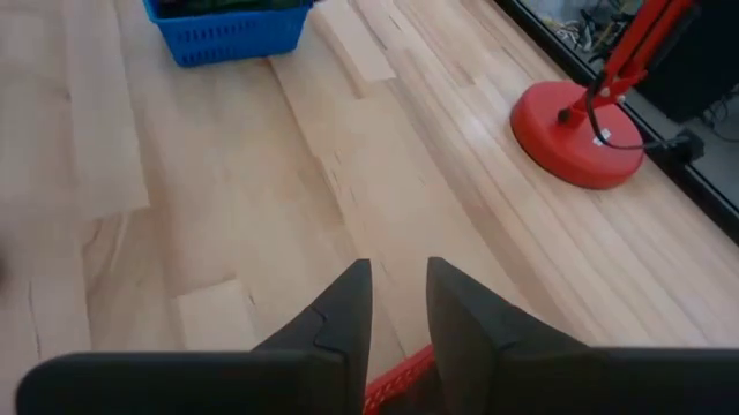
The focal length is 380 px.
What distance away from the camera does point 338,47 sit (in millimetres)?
442

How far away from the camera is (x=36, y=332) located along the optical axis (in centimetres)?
22.6

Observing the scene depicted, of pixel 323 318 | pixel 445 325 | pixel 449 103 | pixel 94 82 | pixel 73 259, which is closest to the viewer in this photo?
pixel 323 318

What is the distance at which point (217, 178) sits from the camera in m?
0.311

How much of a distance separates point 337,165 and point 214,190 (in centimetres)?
10.8

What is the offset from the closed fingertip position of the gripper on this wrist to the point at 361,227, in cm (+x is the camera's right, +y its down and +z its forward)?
(-1.5, -0.3, 20.3)

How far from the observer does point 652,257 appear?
358mm

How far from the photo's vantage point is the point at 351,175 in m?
0.341

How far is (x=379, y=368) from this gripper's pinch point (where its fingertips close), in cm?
17.0

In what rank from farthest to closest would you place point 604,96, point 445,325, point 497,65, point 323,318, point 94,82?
point 497,65
point 604,96
point 94,82
point 445,325
point 323,318

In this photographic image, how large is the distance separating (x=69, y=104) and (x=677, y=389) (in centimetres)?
42.1

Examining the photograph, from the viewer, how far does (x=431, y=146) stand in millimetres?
381

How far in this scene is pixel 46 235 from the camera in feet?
0.847

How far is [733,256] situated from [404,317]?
36.5cm

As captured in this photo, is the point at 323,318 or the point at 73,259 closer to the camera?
the point at 323,318

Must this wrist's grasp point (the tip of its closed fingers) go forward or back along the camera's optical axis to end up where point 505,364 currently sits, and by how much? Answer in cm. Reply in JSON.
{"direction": "back", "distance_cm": 4.9}

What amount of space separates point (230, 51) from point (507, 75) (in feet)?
1.105

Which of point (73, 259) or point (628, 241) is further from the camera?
point (628, 241)

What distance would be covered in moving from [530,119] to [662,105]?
2354 mm

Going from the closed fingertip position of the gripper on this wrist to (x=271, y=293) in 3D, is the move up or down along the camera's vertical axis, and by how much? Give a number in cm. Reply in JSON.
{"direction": "down", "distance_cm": 4.2}

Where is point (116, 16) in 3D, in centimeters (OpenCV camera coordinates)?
(-26.9, -20.6, 39.6)

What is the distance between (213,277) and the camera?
0.265m

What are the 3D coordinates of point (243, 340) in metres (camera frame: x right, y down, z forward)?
(-0.082, 0.087, 0.246)

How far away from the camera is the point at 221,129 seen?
34.0 centimetres

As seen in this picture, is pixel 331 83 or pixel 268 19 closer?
pixel 268 19

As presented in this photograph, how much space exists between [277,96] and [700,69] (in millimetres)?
2485

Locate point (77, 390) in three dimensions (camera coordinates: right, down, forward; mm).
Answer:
(-27, 17, 35)
